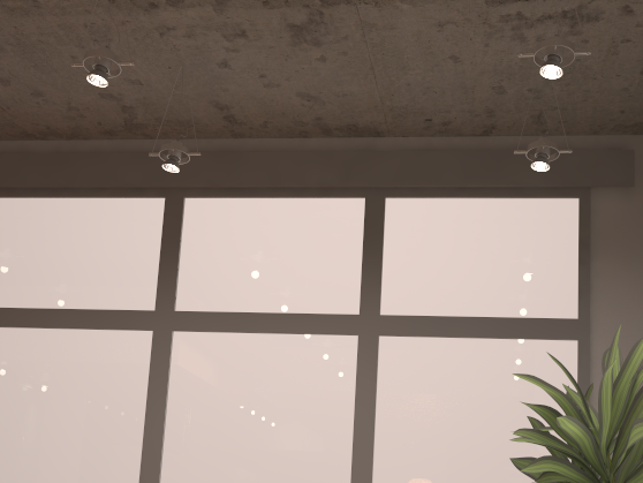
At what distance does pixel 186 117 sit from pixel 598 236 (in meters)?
2.05

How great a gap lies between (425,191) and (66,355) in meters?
1.95

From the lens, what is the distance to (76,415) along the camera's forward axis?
4937 millimetres

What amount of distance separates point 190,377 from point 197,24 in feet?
5.56

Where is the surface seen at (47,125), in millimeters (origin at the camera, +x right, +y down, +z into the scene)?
(-1377, -580, 5220)

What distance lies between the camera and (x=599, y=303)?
15.4 feet

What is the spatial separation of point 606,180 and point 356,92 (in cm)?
125

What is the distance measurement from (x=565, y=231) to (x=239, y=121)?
1652 millimetres

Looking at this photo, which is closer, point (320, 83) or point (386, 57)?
point (386, 57)

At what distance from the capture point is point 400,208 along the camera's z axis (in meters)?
4.98

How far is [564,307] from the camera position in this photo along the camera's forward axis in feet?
15.4

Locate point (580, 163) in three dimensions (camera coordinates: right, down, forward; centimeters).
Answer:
(122, -37, 485)

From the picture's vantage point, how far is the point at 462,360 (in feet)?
15.4

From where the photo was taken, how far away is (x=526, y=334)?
4.69 m

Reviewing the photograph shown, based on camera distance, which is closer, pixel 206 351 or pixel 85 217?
pixel 206 351

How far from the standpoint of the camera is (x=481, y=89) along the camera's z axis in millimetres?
4536

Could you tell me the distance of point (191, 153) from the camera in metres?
4.36

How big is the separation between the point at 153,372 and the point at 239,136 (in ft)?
4.15

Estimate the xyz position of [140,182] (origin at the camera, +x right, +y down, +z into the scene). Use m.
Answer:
(-0.92, -0.29, 5.20)

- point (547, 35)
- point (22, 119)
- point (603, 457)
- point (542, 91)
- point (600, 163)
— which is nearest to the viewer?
point (603, 457)

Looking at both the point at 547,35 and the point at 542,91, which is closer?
the point at 547,35

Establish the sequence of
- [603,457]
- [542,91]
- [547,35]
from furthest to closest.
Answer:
[542,91] → [547,35] → [603,457]

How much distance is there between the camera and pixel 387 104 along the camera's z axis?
4742mm
